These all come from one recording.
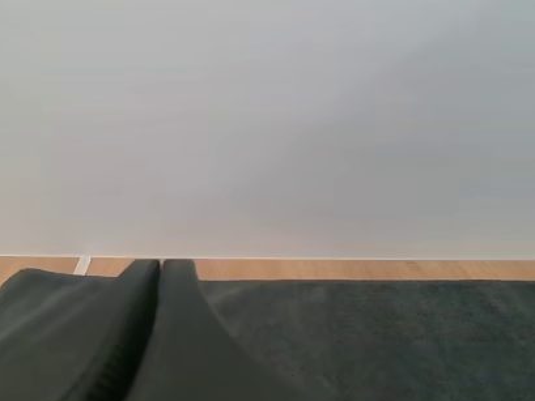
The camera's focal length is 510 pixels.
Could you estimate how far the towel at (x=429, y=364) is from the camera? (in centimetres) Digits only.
40.9

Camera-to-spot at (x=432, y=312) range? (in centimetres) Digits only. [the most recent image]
46.7

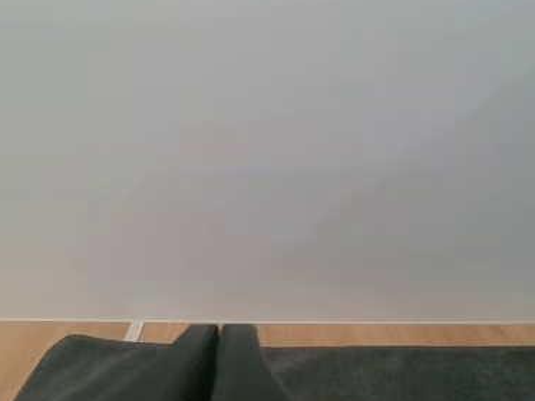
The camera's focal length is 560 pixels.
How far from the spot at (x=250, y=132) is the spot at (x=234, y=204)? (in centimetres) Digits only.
6.5

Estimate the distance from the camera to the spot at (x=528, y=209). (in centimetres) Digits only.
47.3

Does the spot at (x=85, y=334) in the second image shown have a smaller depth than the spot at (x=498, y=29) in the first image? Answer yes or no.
No.

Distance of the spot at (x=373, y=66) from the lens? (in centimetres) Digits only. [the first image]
45.0

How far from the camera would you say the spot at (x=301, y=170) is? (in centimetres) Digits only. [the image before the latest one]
49.2

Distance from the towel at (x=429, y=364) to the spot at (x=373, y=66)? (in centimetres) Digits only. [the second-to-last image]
24.8

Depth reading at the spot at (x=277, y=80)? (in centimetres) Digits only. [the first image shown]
44.9

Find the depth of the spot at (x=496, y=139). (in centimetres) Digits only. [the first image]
49.2

